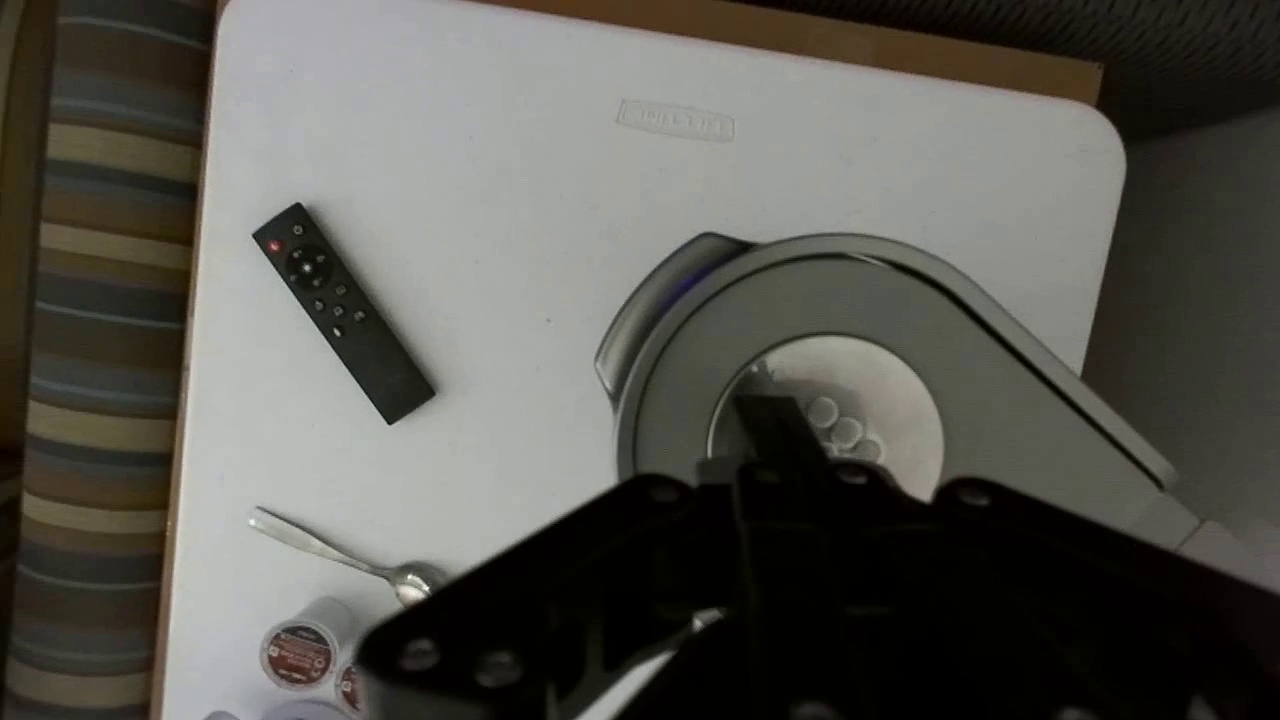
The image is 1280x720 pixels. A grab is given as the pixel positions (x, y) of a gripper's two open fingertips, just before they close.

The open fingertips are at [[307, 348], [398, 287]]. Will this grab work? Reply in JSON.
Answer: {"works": true}

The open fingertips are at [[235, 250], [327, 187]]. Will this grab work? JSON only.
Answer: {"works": false, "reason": "off_balance"}

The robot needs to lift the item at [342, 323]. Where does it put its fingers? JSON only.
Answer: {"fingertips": [[314, 338], [387, 291]]}

